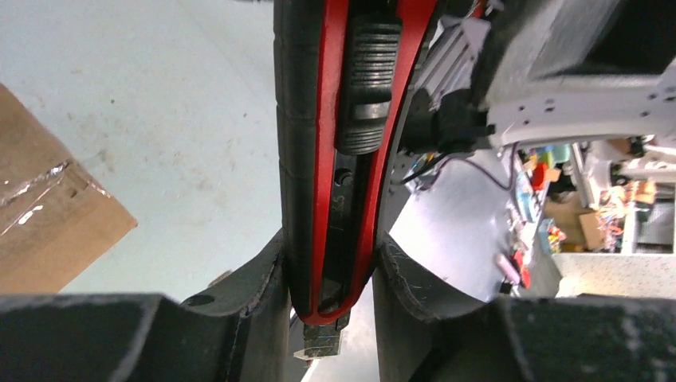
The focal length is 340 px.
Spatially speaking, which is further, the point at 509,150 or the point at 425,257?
the point at 509,150

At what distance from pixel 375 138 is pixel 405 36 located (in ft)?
0.074

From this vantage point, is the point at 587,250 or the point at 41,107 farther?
the point at 587,250

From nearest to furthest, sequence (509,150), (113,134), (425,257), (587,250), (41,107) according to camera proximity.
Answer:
(41,107), (113,134), (425,257), (509,150), (587,250)

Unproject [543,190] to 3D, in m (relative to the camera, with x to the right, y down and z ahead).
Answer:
(0.591, -0.004, 0.992)

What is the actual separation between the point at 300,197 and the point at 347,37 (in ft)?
0.130

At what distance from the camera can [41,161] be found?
6.63 inches

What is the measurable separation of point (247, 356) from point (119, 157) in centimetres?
29.7

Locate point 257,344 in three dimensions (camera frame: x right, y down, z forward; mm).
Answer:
(-17, 31, 70)

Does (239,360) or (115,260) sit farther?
(115,260)

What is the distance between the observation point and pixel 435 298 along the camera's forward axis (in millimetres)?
73

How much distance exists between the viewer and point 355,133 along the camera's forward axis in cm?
7.7

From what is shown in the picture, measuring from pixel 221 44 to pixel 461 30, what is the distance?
53.9 centimetres

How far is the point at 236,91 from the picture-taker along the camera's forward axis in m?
0.370

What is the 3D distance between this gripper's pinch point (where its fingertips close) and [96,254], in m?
0.138

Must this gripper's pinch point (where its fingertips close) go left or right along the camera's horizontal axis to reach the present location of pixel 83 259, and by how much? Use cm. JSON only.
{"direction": "left", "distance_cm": 13.6}

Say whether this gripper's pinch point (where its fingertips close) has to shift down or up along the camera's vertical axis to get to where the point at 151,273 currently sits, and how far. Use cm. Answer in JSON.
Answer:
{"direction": "down", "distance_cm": 5.6}

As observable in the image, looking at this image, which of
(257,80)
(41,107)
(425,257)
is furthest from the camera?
(425,257)

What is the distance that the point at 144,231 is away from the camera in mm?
306

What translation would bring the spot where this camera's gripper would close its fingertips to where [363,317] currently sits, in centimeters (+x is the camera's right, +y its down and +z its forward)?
(3.5, 16.1, 33.7)

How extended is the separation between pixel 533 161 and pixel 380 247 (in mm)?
999

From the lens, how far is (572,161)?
1204 millimetres

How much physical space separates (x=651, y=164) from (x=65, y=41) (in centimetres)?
153.9

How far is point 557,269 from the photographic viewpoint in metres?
3.750

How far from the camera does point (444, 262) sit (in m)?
0.632

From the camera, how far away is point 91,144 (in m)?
0.282

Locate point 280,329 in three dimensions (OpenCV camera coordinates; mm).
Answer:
(-17, 39, 96)
